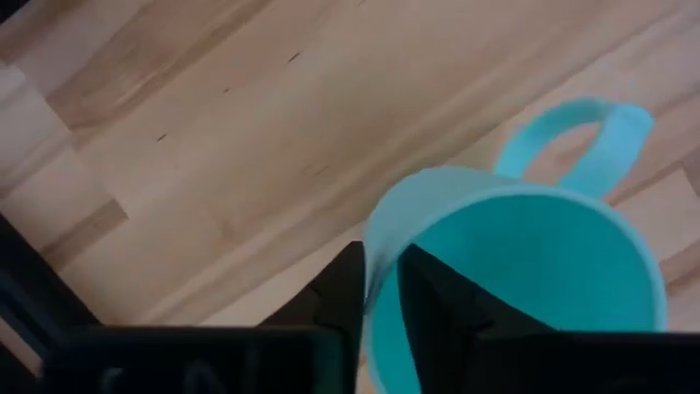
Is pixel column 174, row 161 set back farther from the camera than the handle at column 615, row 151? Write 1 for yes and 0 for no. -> 1
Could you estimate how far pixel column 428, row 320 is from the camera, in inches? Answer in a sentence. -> The depth of pixel column 428, row 320 is 3.0 in.
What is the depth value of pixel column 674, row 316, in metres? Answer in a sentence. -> From where the picture was taken, pixel column 674, row 316 is about 0.197 m away.
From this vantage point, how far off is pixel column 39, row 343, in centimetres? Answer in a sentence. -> In this image, the depth of pixel column 39, row 343 is roughly 18.2 cm.
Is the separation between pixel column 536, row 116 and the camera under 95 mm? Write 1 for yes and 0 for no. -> 0
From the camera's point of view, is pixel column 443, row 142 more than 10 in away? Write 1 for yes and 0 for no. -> 0
